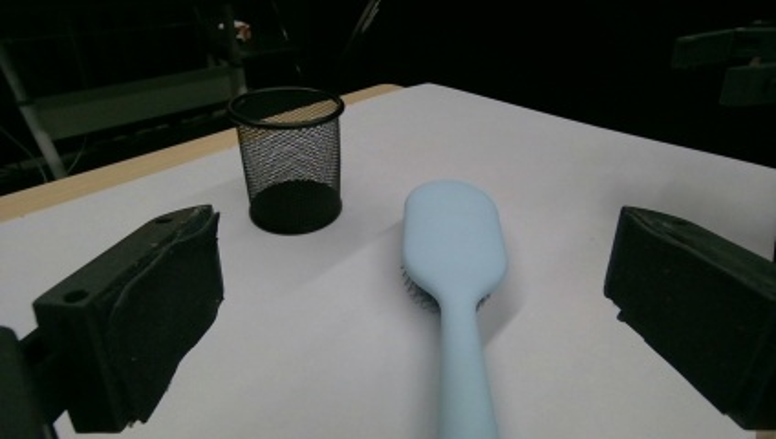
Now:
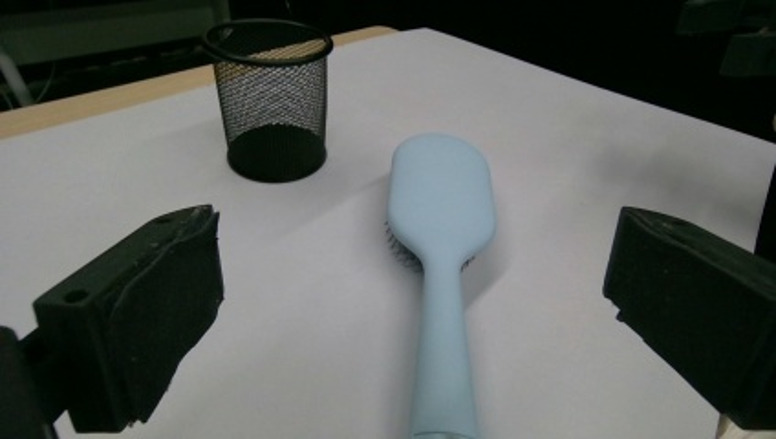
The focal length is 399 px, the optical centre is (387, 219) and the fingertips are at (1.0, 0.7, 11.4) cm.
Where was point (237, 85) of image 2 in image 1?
[258, 146]
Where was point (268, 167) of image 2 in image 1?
[287, 220]
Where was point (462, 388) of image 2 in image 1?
[484, 425]
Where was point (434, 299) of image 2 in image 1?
[451, 337]
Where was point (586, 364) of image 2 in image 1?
[607, 396]
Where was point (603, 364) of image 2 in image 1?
[624, 395]
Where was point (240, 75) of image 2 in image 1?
[261, 138]
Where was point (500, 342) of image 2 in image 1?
[521, 379]
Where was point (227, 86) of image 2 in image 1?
[249, 148]
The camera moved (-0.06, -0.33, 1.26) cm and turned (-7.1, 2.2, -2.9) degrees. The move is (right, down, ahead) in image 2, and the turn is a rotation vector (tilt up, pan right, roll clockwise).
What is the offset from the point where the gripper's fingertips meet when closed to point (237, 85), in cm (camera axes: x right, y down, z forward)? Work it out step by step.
Same point in image 1: (258, 146)
Lens distortion: small
Without the rotation = (258, 146) rotated by (7.1, -2.2, 2.9) degrees = (242, 85)
Parallax in x = 242 - 237 = 5 px, too small to triangulate
Estimated depth ~ 26.4 cm
Right of the camera ~ -10.1 cm
Down from the camera ~ -9.0 cm
From the fingertips = (right, down, depth) - fingertips = (-10.1, -9.0, 26.4) - (1.0, 0.7, 11.4) = (-11.1, -9.7, 15.0) cm
Would closing now pinch that exact spot? no
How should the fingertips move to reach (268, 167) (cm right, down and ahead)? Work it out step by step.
Same point in image 1: (287, 220)
Lens distortion: small
Without the rotation = (287, 220) rotated by (7.1, -2.2, 2.9) degrees = (271, 165)
Parallax in x = 271 - 268 = 3 px, too small to triangulate
Estimated depth ~ 30.7 cm
Right of the camera = (x - centre x) * depth / focal length = (268 - 387) * 30.7 / 399 = -9.2 cm
Down from the camera = (y - centre y) * depth / focal length = (167 - 219) * 30.7 / 399 = -4.0 cm
From the fingertips = (right, down, depth) - fingertips = (-9.2, -4.0, 30.7) - (1.0, 0.7, 11.4) = (-10.2, -4.7, 19.3) cm
Would closing now pinch that exact spot? no
